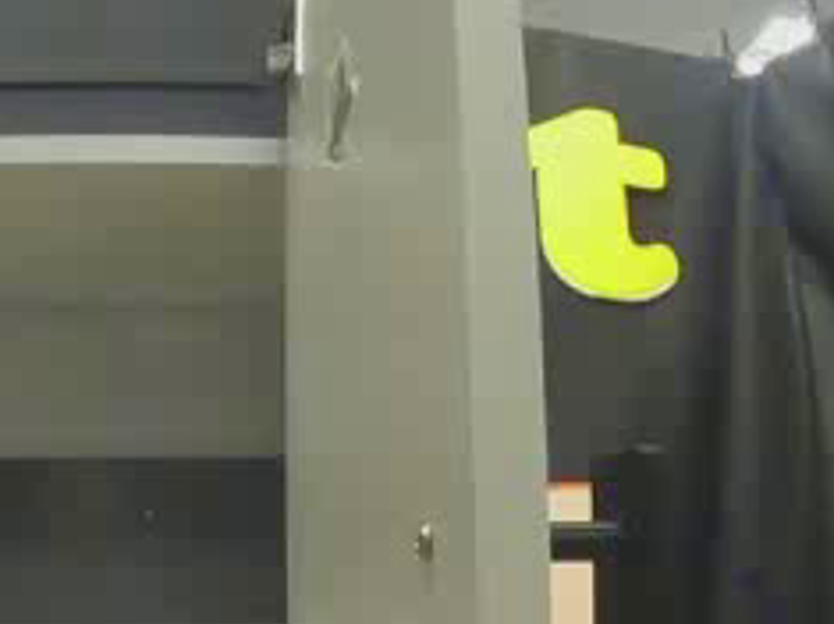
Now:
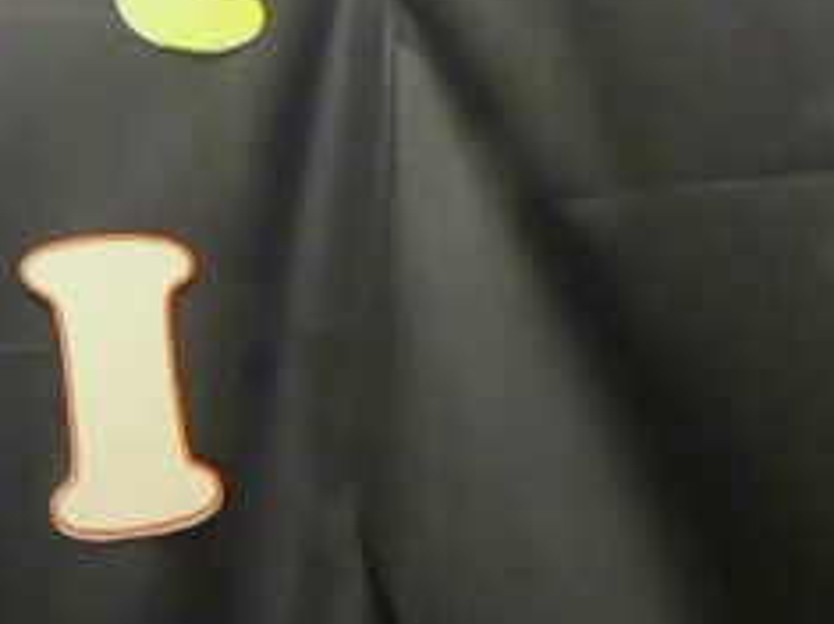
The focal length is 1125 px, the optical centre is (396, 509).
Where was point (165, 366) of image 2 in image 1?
[591, 608]
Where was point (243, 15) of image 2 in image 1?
[659, 262]
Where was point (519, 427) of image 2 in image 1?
out of view
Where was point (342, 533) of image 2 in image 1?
out of view
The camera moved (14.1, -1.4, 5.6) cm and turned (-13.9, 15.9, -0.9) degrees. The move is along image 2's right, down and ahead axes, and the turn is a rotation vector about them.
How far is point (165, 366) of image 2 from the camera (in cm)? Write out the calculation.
In image 1: (591, 608)
Lens distortion: too large to triangulate
Estimated depth ≈ 107.2 cm
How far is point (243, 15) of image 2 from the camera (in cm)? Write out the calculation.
In image 1: (659, 262)
Lens distortion: too large to triangulate
Estimated depth ≈ 113.0 cm
